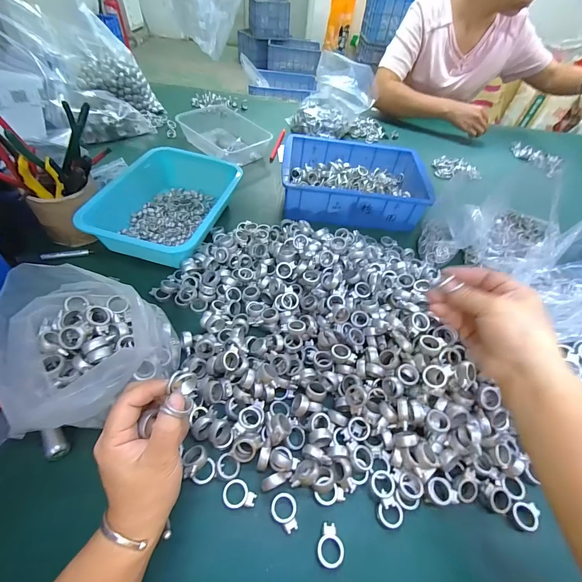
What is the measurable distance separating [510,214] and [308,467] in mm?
600

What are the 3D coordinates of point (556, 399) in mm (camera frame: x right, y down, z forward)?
(194, 80, 224)

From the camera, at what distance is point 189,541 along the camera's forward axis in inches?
11.82

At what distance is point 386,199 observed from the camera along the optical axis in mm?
588

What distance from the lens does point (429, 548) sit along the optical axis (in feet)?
1.033

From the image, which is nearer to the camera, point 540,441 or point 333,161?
point 540,441

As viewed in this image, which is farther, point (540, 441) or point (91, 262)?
point (91, 262)

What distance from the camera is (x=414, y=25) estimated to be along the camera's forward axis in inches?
33.73

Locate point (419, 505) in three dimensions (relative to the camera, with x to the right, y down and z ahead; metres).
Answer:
(0.139, 0.232, 0.332)

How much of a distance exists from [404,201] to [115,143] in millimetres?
686

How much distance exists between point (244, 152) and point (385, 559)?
2.517 ft

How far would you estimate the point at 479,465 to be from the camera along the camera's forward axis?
13.97 inches

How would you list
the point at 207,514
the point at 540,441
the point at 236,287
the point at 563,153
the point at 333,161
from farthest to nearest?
the point at 563,153, the point at 333,161, the point at 236,287, the point at 207,514, the point at 540,441

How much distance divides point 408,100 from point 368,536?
3.286 ft

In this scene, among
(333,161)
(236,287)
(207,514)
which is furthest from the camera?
(333,161)

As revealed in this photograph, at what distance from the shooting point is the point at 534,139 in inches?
36.82

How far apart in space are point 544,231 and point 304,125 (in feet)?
1.929

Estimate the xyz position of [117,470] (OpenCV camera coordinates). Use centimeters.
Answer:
(-13.0, 13.5, 23.1)

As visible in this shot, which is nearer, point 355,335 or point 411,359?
point 411,359

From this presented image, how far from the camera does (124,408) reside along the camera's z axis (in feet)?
0.786

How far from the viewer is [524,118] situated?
207.8 centimetres

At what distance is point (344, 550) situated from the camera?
30.3cm

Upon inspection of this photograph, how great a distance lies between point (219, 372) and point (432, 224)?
0.495 meters
